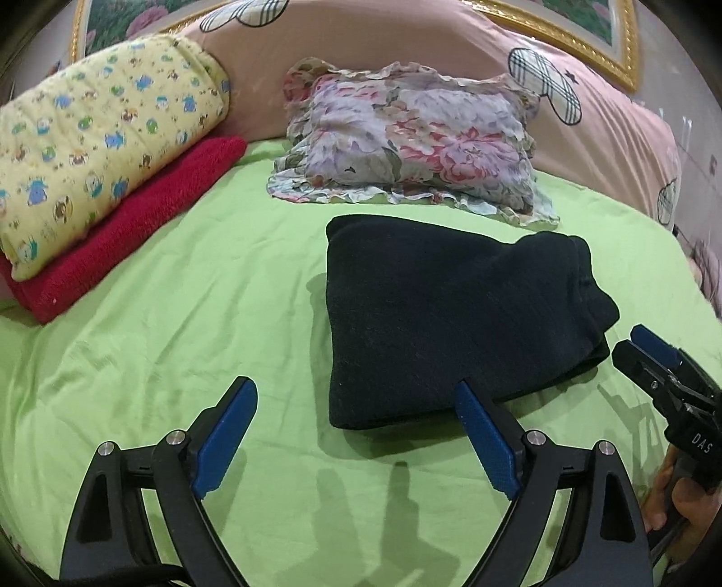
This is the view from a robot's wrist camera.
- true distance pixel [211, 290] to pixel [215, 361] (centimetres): 8.1
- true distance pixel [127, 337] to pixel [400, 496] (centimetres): 24.5
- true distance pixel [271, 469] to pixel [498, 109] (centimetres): 52.5
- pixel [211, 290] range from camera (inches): 9.3
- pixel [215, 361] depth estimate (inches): 7.3
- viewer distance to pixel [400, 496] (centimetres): 13.1
